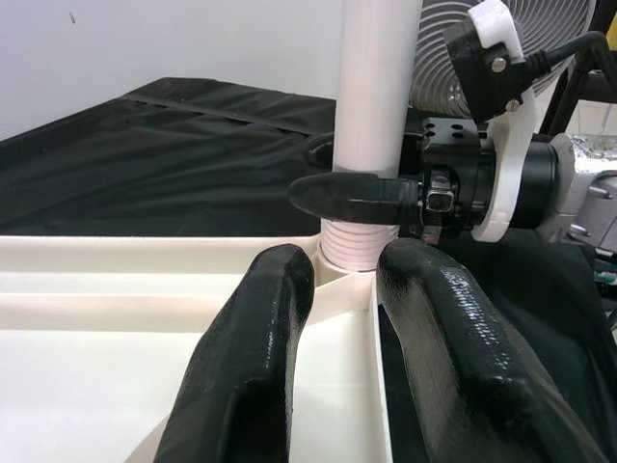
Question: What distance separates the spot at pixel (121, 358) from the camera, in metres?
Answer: 0.195 metres.

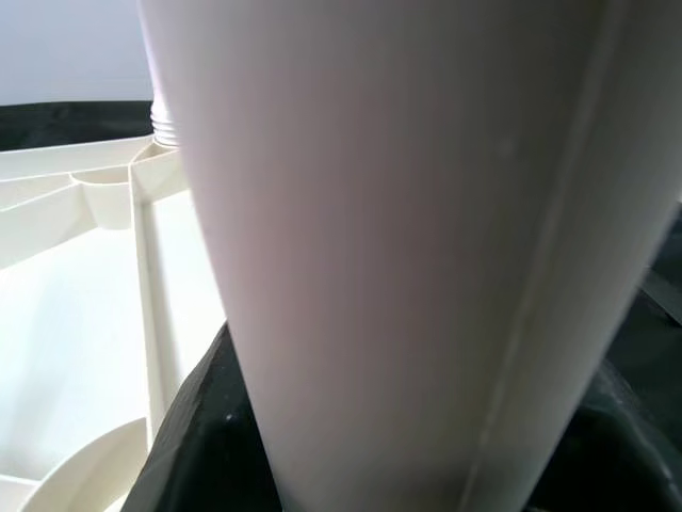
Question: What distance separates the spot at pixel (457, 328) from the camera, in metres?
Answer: 0.051 metres.

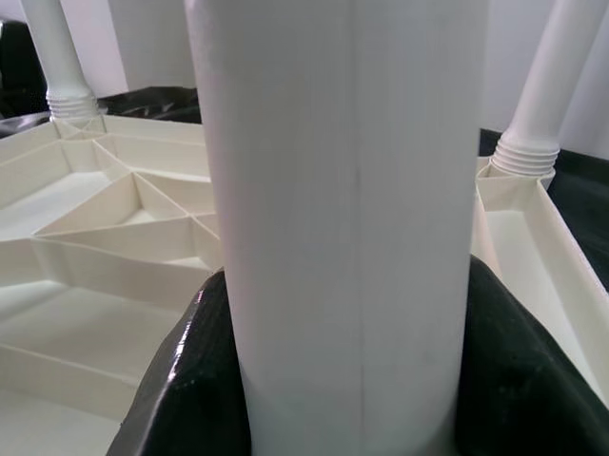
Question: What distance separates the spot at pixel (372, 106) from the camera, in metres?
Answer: 0.055 metres.

